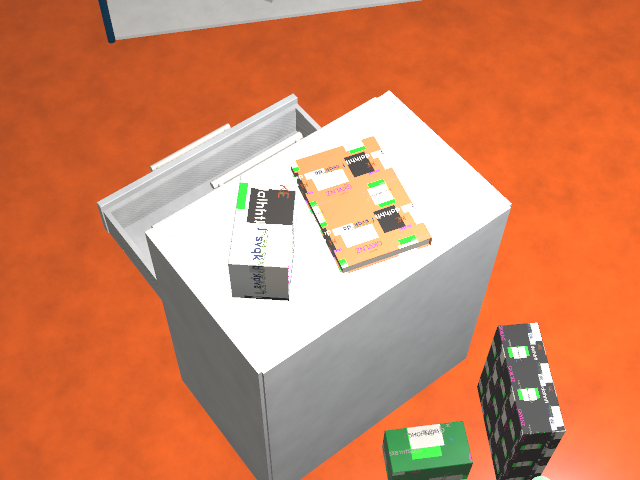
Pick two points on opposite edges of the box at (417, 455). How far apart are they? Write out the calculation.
Actual size ~ 12.6 cm
Edges: (384, 459), (469, 449)
Apparent size = sqrt((469 - 384)**2 + (459 - 449)**2) = 86 px
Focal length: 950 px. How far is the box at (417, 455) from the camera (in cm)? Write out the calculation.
Distance from the camera = focal length * actual size / apparent size = 950 * 12.6 / 86 = 139.2 cm
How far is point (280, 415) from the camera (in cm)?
120.9
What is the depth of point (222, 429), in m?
1.469
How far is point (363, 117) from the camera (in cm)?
130.2
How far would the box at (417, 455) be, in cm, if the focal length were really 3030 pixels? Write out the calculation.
Distance from the camera = focal length * actual size / apparent size = 3030 * 12.6 / 86 = 443.9 cm
